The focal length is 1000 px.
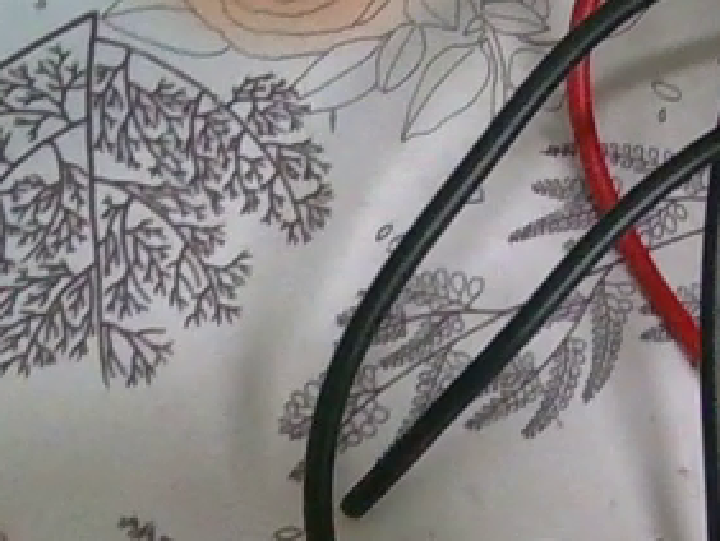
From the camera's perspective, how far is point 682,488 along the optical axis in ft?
0.408

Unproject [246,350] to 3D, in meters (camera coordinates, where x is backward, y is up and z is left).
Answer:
(-0.125, -0.010, 0.013)

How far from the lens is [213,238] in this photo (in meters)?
0.128

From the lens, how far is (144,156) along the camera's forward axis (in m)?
0.130

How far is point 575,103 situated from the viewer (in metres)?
0.134

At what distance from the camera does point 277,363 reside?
0.125 metres

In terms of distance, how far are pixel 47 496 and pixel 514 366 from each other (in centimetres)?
5.7

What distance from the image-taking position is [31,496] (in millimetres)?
118

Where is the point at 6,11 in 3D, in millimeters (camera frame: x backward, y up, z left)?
(-134, 32, 43)

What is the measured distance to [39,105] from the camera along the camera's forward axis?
131 mm

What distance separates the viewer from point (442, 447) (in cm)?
12.3

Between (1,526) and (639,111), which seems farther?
(639,111)

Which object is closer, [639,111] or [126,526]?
[126,526]

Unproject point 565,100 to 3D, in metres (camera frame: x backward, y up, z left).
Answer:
(-0.138, 0.024, -0.029)

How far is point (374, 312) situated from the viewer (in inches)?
4.56

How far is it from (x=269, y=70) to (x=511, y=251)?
40 millimetres

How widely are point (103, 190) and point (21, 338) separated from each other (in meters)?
0.020

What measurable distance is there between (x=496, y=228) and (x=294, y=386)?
3.3 cm

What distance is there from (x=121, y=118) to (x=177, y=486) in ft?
0.152

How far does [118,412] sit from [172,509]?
0.043 ft
